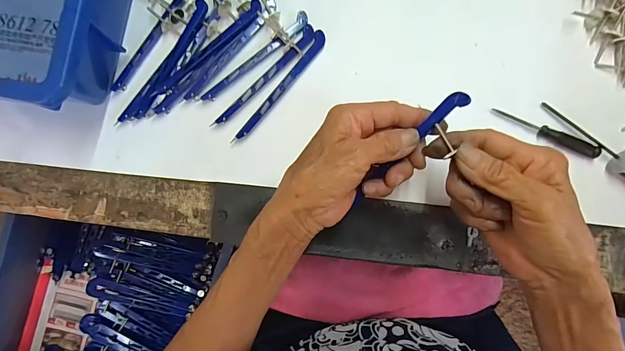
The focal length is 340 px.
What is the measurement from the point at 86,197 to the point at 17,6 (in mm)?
194

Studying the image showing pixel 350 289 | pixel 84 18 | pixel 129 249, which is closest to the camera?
pixel 84 18

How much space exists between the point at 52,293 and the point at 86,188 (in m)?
0.279

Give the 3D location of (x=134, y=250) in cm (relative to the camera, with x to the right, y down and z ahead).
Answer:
(-20.7, 8.7, 39.9)

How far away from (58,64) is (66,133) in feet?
0.289

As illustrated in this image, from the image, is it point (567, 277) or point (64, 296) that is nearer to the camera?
point (567, 277)

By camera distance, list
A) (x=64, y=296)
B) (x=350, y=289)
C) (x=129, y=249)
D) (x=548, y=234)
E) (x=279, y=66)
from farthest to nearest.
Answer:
(x=64, y=296) → (x=129, y=249) → (x=350, y=289) → (x=279, y=66) → (x=548, y=234)

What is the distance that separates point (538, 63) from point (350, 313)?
29.5 cm

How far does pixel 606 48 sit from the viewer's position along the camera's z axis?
30.2 cm

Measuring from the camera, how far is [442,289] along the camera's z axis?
358 mm

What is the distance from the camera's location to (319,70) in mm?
312

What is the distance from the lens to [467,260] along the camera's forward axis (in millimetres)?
294

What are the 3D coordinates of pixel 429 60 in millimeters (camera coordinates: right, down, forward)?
(106, -105, 312)

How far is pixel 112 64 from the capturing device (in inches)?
12.50

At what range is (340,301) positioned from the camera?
349 mm

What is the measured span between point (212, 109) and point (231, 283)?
0.158m

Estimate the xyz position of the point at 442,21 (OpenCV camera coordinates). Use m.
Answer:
(0.119, -0.141, 0.315)

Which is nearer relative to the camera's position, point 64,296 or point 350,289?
point 350,289

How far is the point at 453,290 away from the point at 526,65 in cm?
23.2

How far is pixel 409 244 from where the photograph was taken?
0.936 ft

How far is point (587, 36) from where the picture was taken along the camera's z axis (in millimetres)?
308

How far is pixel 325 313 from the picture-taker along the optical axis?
35.2 centimetres

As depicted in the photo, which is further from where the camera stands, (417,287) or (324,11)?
(417,287)
